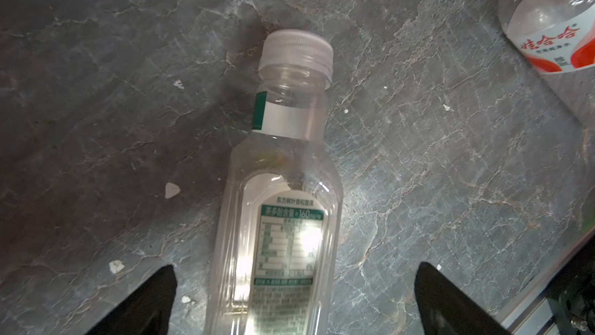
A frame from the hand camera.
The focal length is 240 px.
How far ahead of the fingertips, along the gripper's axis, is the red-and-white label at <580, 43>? Moving straight along its axis, the tool tip reaches the level of the red-and-white label at <580, 43> after 5.1 in.
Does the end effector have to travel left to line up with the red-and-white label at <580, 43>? no
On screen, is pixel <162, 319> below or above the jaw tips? In the camera image, pixel <162, 319> is below the jaw tips.
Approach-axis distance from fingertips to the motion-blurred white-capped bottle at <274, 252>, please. The forward distance from the fingertips along the gripper's pointing direction to the motion-blurred white-capped bottle at <274, 252> is 0.4 in.
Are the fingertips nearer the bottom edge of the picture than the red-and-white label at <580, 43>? Yes.
